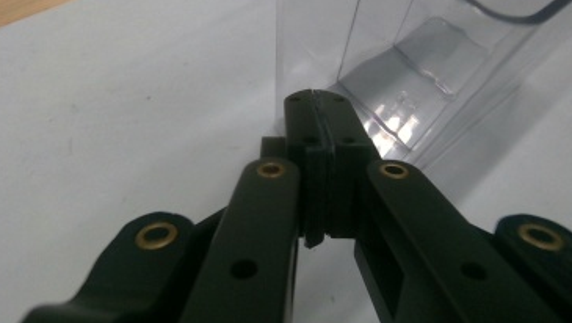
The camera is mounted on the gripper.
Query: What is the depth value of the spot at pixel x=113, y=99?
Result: About 16.1 cm
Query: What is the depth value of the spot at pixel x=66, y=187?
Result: About 14.1 cm
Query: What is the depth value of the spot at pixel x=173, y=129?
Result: About 15.5 cm
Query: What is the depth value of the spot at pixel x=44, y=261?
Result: About 12.8 cm
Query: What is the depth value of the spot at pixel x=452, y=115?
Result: About 16.3 cm
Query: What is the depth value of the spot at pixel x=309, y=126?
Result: About 9.8 cm
